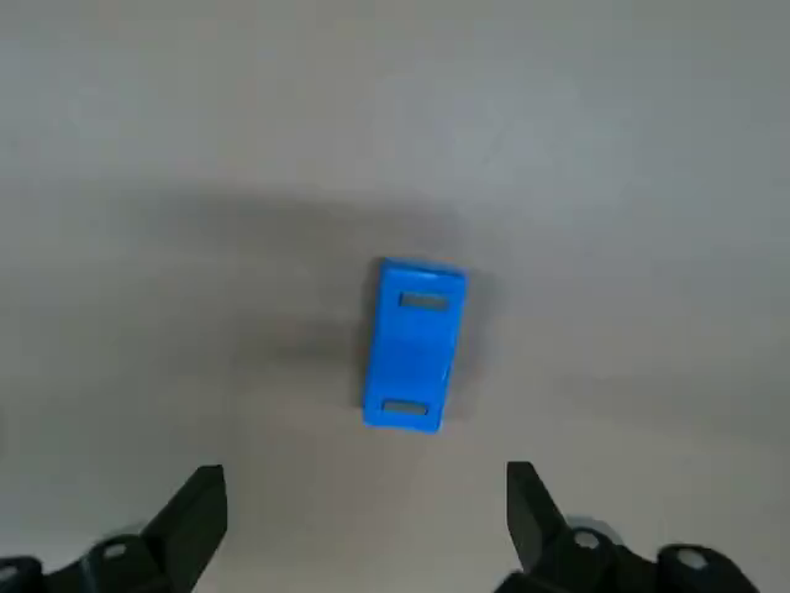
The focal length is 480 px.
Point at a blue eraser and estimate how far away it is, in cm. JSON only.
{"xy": [421, 295], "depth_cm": 29.3}
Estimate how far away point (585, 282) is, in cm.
31.7
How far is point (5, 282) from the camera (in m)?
0.328
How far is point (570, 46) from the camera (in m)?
0.283
